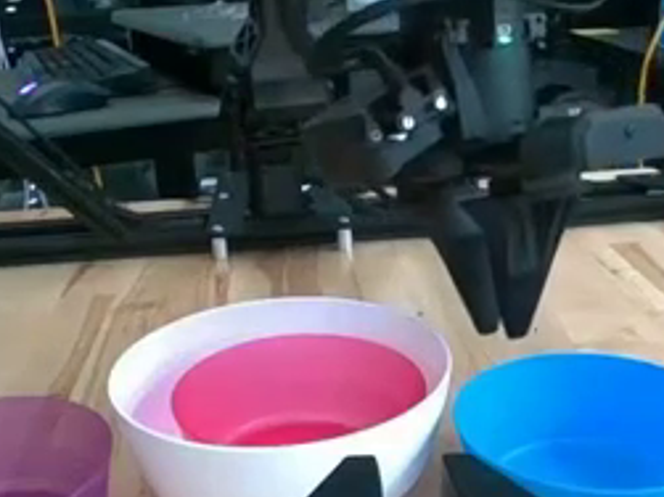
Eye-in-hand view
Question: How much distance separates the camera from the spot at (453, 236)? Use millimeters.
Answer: Estimated at 414 millimeters.

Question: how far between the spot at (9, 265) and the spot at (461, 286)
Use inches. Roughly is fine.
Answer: The distance is about 19 inches.

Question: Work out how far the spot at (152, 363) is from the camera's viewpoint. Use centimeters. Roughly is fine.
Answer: About 41 centimeters.

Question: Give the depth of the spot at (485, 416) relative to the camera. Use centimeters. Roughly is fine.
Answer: 39 centimeters, roughly.

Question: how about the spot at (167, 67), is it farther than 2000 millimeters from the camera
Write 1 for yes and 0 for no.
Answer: 0

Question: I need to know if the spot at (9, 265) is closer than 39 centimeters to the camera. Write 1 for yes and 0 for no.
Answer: 0

